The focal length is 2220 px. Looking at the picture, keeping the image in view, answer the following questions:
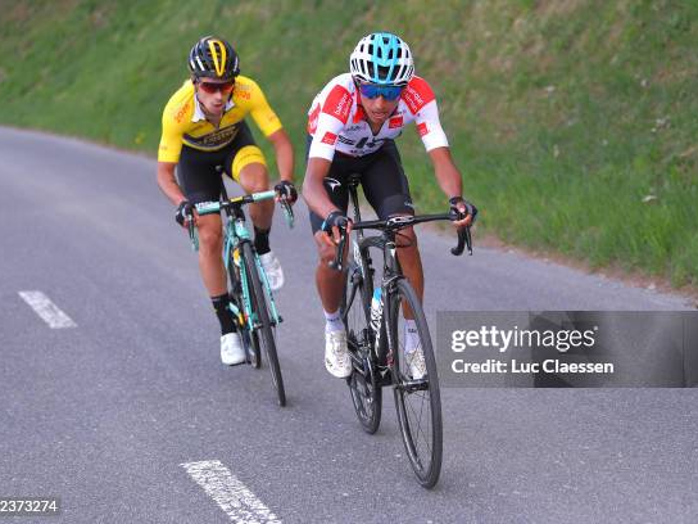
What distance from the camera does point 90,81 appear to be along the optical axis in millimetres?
72252

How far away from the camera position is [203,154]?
1430cm

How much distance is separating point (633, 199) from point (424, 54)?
18060 millimetres

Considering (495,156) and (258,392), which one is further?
(495,156)

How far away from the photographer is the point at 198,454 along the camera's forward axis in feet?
36.4

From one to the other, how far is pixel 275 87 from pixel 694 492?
37413mm

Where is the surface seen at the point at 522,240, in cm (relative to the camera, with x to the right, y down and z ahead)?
(170, -21, 2169)

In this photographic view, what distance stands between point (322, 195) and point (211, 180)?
12.3ft

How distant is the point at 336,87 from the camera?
36.1ft

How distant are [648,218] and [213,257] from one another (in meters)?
6.00

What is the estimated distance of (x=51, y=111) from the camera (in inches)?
2778

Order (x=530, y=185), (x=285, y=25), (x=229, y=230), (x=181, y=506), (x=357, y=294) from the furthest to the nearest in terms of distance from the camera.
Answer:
1. (x=285, y=25)
2. (x=530, y=185)
3. (x=229, y=230)
4. (x=357, y=294)
5. (x=181, y=506)

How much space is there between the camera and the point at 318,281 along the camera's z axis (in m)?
12.1

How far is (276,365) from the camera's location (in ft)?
40.9

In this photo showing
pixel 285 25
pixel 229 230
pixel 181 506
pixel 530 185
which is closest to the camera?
pixel 181 506

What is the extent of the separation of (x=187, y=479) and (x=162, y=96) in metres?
46.6

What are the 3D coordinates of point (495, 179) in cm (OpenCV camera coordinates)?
(168, -95, 2543)

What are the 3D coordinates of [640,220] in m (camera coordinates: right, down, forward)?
(2.51, -0.36, 19.09)

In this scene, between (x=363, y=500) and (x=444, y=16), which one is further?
(x=444, y=16)

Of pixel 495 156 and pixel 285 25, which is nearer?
pixel 495 156

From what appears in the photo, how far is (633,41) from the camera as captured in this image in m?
27.6

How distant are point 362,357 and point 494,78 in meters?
21.7

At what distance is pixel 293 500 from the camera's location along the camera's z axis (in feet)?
31.8
